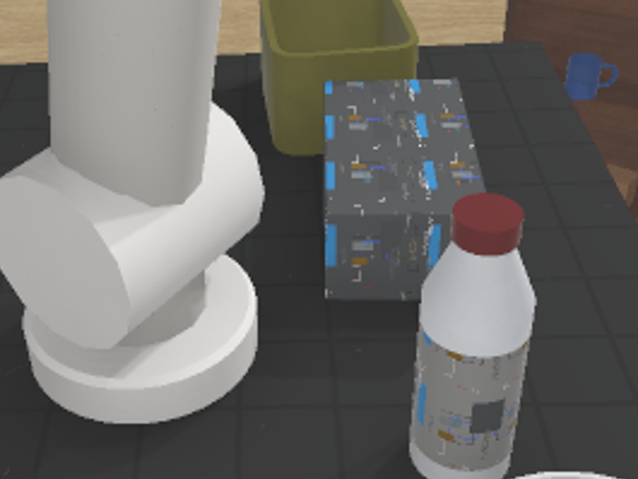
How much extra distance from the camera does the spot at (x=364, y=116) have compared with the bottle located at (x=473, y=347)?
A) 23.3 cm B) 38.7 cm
A)
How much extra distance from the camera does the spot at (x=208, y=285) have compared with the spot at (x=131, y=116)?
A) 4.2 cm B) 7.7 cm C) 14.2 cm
C)
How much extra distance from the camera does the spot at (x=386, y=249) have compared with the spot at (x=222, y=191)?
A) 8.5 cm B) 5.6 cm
A)
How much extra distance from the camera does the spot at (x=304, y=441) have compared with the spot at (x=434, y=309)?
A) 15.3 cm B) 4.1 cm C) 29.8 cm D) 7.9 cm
D)
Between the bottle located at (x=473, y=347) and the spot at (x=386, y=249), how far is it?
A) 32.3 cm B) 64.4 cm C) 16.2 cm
C)
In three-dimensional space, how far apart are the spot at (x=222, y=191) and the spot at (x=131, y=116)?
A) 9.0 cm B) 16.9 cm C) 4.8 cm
A)
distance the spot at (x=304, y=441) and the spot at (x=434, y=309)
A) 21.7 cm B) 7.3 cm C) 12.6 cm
C)
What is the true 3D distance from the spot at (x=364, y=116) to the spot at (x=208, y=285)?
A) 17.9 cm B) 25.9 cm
A)
